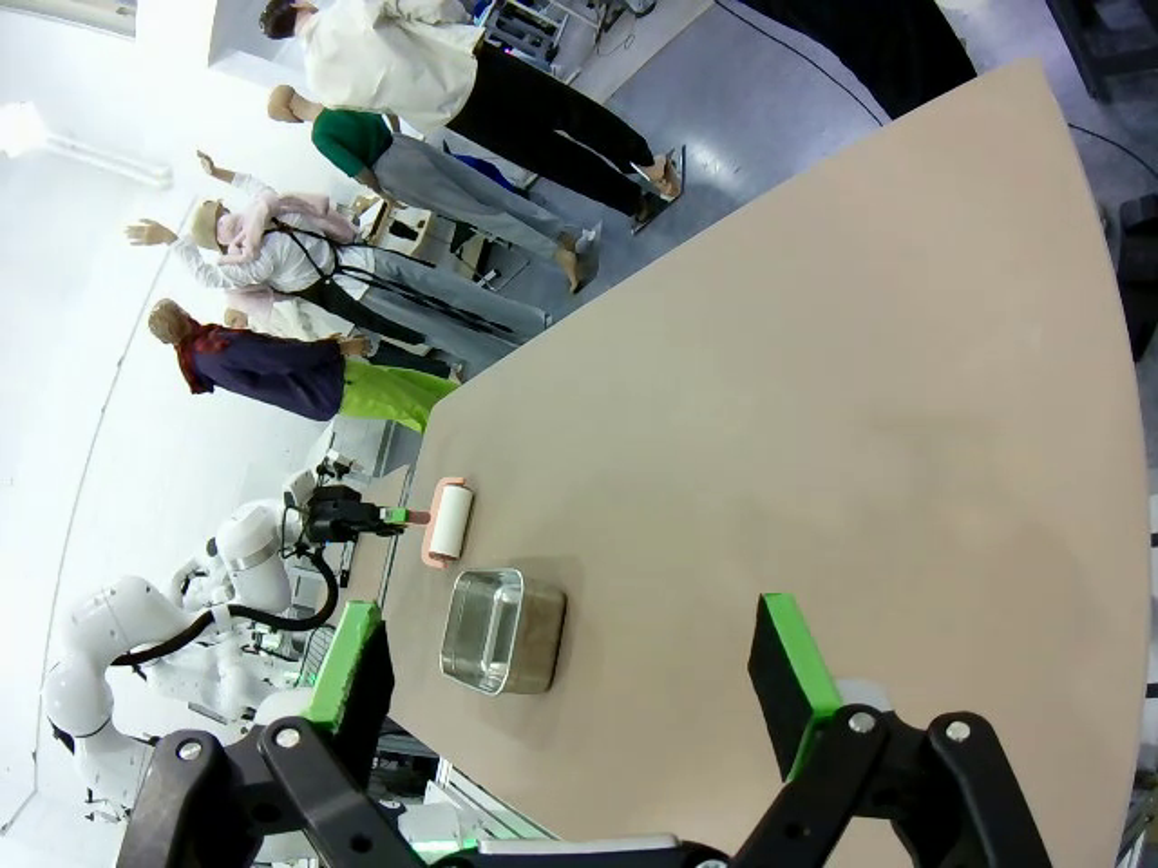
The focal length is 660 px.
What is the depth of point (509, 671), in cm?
58.4
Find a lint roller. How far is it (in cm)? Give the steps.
Location: (453, 496)
Endpoints: (436, 567), (457, 477)
Size in the image = sqrt((457 - 436)^2 + (567 - 477)^2) = 92 px
Real size: about 13.7 cm
Depth = focal length * real size / size in the image = 660 * 13.7 / 92 = 98.3 cm
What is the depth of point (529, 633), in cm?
59.9
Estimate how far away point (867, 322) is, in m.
0.423
